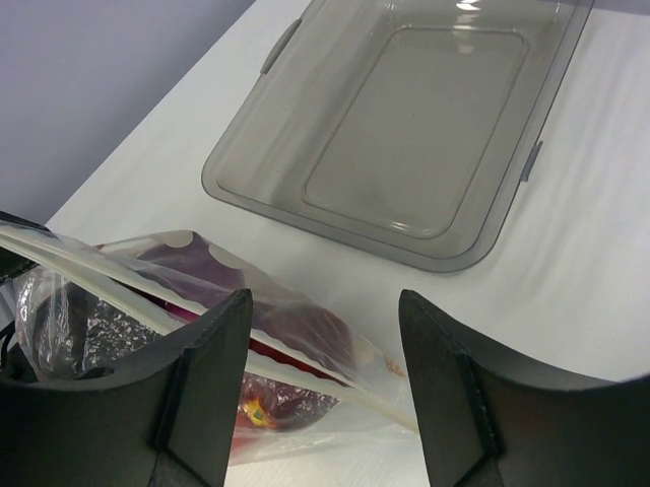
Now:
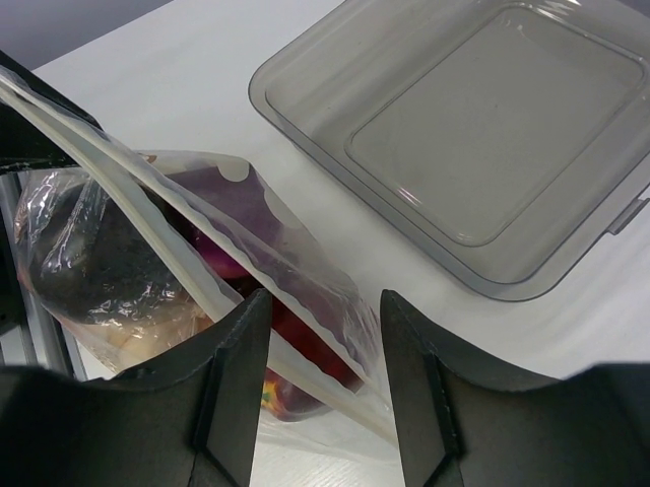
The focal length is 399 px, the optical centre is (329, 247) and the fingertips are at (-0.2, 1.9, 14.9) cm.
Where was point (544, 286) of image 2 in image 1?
[489, 243]
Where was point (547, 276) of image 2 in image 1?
[489, 234]
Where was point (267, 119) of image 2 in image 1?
[229, 202]
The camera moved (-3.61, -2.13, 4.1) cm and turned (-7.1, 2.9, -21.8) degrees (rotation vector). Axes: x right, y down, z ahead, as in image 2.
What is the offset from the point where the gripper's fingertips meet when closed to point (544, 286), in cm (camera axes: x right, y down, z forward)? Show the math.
Same point in image 1: (489, 243)
Lens distortion: small
Without the rotation = (489, 243) rotated by (7.1, -2.9, 21.8) degrees = (466, 250)
Shift in x = 466 - 544 = -78 px
Pixels from centre = 466 - 329 = 137 px
Depth = (focal length * move right - pixels from centre * move ahead) / shift = (399 * (-3.61) - 137 * 4.1) / (-78) = (-1440.39 - 561.7) / (-78) = -2002.09 / (-78) = 25.7 cm
Right of the camera: about 14.1 cm
Down from the camera: about 2.5 cm
Offset = (right, down, depth) - fingertips = (14.1, 2.5, 25.7) - (-0.2, 1.9, 14.9) = (14.3, 0.6, 10.8) cm
Would the fingertips close on that exact spot? no
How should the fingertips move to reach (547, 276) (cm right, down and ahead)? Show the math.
Same point in image 1: (489, 234)
Lens distortion: small
Without the rotation = (489, 234) rotated by (7.1, -2.9, 21.8) degrees = (470, 242)
Shift in x = 470 - 547 = -77 px
Pixels from centre = 470 - 329 = 141 px
Depth = (focal length * move right - pixels from centre * move ahead) / shift = (399 * (-3.61) - 141 * 4.1) / (-77) = (-1440.39 - 578.1) / (-77) = -2018.49 / (-77) = 26.2 cm
Right of the camera: about 14.5 cm
Down from the camera: about 1.9 cm
Offset = (right, down, depth) - fingertips = (14.5, 1.9, 26.2) - (-0.2, 1.9, 14.9) = (14.7, 0.0, 11.3) cm
Would the fingertips close on that exact spot? no
